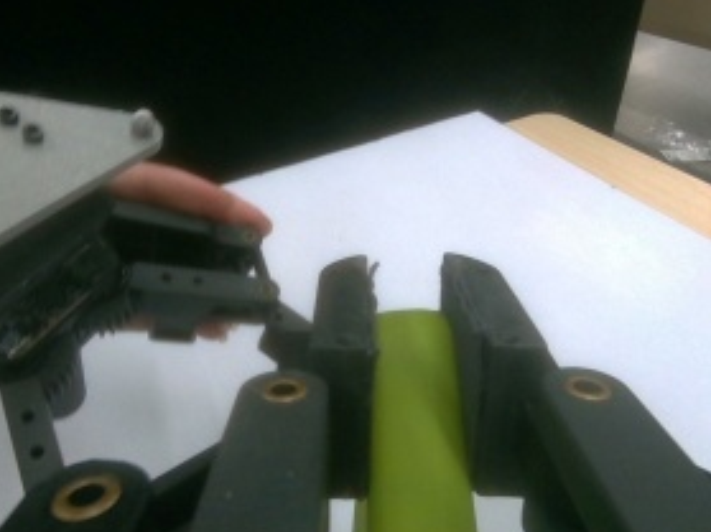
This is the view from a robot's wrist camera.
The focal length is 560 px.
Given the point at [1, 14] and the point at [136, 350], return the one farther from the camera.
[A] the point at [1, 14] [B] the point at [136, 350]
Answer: [A] the point at [1, 14]
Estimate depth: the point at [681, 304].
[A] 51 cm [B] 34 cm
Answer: [B] 34 cm
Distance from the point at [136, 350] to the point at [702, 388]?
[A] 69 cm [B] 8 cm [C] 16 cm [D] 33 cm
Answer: [D] 33 cm
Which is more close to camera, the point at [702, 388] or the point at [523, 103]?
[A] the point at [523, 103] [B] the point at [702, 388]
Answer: [B] the point at [702, 388]
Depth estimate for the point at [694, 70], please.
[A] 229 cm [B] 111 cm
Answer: [A] 229 cm
